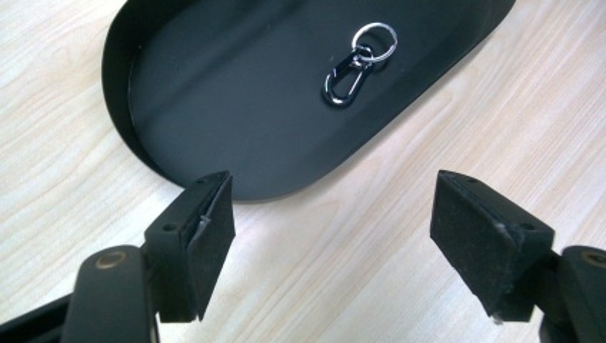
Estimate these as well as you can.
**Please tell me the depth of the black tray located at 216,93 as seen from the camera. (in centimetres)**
The depth is 20.2 cm.

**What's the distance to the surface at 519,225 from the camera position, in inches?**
The depth is 2.7 in.

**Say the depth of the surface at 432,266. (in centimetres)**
Close to 19.5 cm.

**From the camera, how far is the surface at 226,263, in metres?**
0.182 m from the camera.

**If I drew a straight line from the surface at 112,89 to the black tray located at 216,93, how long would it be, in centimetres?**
Somewhere around 5.9 cm.

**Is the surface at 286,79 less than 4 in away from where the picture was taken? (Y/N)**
N

